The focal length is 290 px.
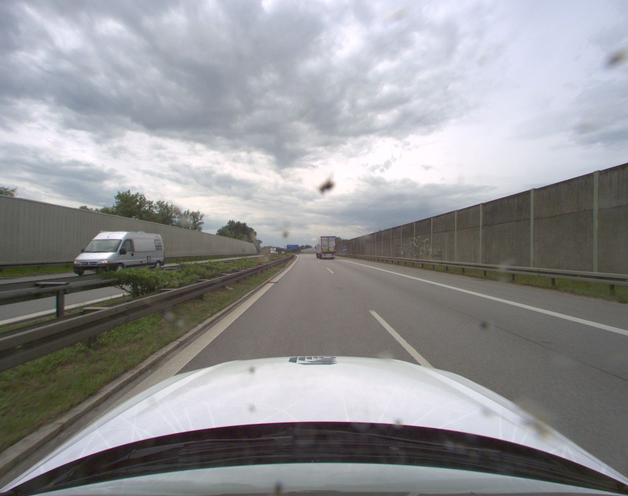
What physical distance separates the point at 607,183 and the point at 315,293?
11054mm

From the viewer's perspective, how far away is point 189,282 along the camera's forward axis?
7.01 metres

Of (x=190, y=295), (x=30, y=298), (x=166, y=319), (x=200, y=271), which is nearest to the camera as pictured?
(x=30, y=298)

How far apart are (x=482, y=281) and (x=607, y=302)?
539 centimetres

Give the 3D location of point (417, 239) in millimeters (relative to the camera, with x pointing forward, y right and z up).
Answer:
(28080, 10058, 849)

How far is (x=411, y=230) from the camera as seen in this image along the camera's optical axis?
29.8 m

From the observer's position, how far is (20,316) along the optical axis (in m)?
5.27

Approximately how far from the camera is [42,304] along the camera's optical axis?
261 inches

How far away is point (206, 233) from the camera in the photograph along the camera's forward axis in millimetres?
49020

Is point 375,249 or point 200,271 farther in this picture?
point 375,249

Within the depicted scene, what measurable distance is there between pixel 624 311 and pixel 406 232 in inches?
975

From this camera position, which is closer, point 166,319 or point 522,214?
point 166,319

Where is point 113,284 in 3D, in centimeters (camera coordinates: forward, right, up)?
(609, -432, -78)

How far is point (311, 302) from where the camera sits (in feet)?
28.0

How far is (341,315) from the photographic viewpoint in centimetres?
668

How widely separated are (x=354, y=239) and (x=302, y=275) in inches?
1868

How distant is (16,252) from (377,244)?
1519 inches

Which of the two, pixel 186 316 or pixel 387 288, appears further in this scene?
pixel 387 288

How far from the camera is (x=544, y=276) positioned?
34.3ft

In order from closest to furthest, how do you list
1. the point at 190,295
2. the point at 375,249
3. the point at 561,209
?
the point at 190,295
the point at 561,209
the point at 375,249

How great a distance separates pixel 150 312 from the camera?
4797mm

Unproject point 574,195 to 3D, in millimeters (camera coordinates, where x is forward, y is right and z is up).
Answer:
(11675, 10371, 2091)

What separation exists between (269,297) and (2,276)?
14.7 meters
